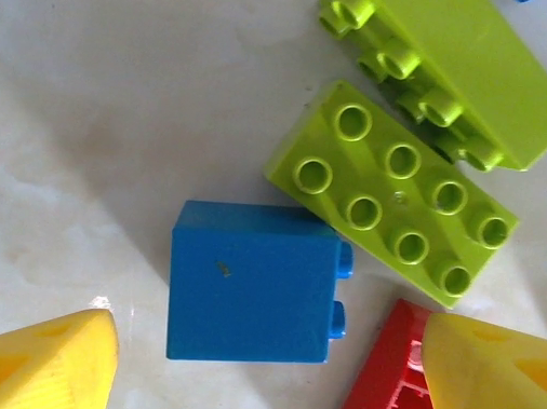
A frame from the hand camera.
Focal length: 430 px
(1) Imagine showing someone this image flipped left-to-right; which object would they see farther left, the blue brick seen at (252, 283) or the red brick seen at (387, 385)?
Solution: The red brick
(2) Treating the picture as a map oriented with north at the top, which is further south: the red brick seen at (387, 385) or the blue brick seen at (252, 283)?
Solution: The red brick
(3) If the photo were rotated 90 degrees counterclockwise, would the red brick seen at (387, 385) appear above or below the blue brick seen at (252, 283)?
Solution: Above
